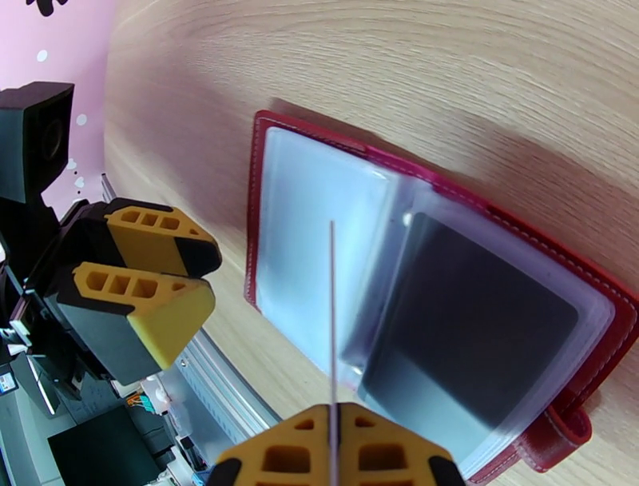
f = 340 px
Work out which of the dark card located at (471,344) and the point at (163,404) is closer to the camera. The dark card located at (471,344)
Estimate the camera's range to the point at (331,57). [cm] 10.6 centimeters
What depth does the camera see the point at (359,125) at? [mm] 108 millimeters
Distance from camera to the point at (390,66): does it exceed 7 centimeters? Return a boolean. True
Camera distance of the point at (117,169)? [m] 0.397 meters
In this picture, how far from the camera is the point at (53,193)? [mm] 481 millimeters
